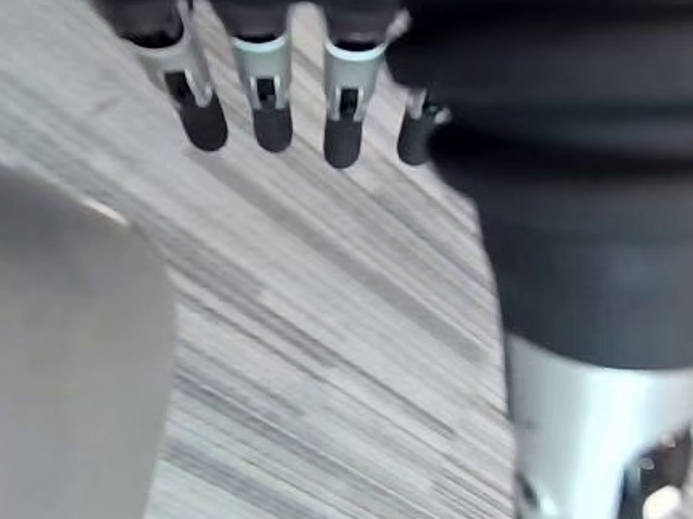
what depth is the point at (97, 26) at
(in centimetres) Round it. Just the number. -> 52
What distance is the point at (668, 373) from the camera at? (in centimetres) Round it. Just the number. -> 9
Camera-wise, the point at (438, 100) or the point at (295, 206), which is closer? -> point at (438, 100)
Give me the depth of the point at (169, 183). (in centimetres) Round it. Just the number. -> 54
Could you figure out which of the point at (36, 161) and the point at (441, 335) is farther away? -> point at (441, 335)
